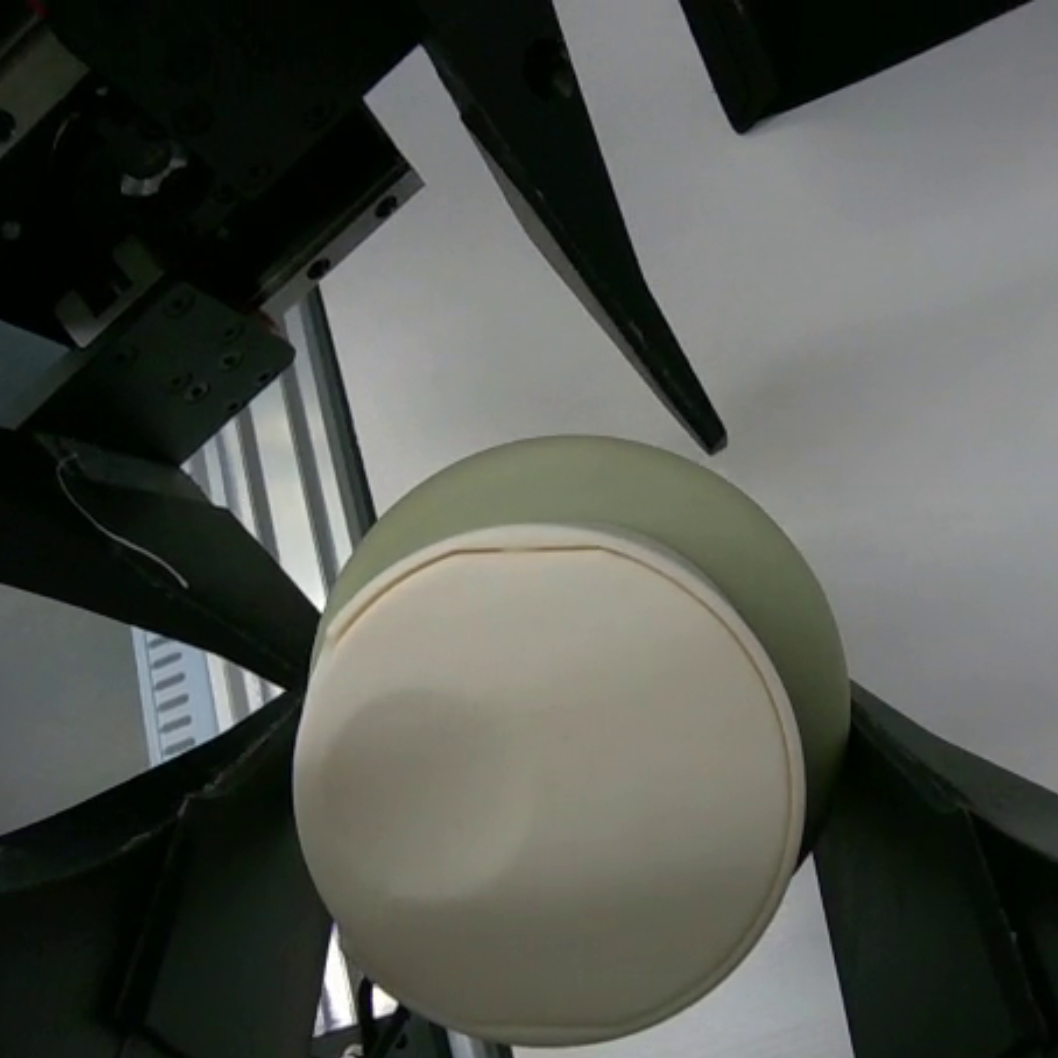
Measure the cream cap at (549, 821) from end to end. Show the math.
Physical size ≈ 5.1 cm
Edges: (549, 525), (549, 1042)
Size in the image = 1042 − 525 = 517 px
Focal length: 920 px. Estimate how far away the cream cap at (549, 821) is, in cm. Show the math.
Distance = focal length × physical size / size in the image = 920 × 5.1 / 517 = 9.1 cm
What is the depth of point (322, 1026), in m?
0.37
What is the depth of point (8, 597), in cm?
48.9
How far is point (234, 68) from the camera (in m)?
0.14
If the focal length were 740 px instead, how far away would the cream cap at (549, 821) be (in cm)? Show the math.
Distance = focal length × physical size / size in the image = 740 × 5.1 / 517 = 7.3 cm
